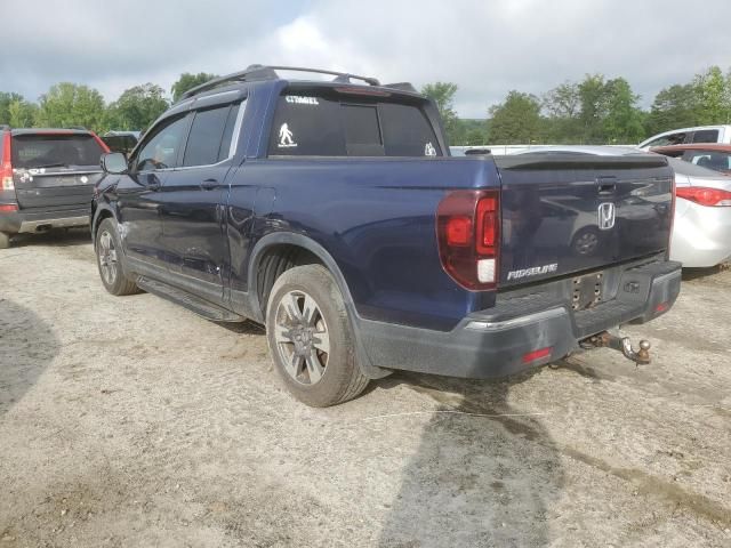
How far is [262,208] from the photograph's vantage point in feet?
11.2

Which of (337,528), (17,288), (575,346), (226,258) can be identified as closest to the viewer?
(337,528)

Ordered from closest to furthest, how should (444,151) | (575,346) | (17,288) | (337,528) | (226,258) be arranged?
1. (337,528)
2. (575,346)
3. (226,258)
4. (444,151)
5. (17,288)

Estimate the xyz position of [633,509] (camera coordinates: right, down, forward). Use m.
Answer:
(1.11, 0.98, 2.45)

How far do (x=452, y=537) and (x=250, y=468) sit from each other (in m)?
1.02

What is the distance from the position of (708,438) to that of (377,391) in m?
1.81

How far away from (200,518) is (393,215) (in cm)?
153

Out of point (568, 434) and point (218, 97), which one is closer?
point (568, 434)

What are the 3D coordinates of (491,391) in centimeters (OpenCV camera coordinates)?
(78, 73, 365)

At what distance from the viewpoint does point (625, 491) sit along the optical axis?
8.45ft

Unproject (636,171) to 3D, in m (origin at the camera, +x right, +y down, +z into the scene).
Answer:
(1.50, -0.57, 3.25)

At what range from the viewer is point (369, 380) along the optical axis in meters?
3.31

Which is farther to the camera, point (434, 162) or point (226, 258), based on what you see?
point (226, 258)

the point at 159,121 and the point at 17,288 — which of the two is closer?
the point at 159,121

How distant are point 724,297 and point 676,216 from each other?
38.3 inches

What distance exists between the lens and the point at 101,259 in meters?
6.14

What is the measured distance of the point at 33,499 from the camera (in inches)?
101

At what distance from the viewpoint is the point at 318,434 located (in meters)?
3.11

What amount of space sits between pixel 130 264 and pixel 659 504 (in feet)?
15.1

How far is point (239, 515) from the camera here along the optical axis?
8.02 ft

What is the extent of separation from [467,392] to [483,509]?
1.19 metres

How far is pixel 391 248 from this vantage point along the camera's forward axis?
8.79 ft

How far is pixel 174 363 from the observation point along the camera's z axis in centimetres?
416
